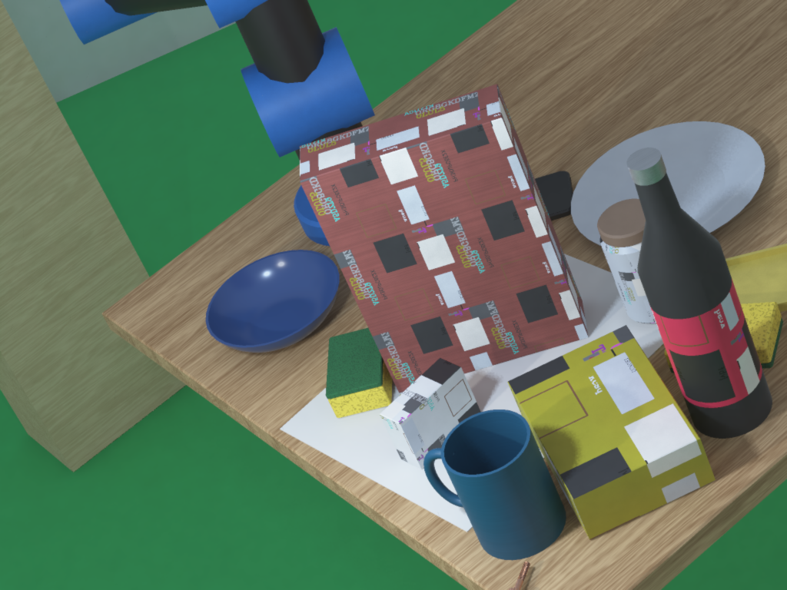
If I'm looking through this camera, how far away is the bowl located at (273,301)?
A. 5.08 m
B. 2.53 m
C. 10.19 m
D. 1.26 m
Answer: B
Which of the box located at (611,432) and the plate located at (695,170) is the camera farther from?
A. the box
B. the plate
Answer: B
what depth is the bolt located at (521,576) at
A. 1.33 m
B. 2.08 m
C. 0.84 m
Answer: B
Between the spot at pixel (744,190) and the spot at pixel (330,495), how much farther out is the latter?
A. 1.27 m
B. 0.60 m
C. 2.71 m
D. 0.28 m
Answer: A
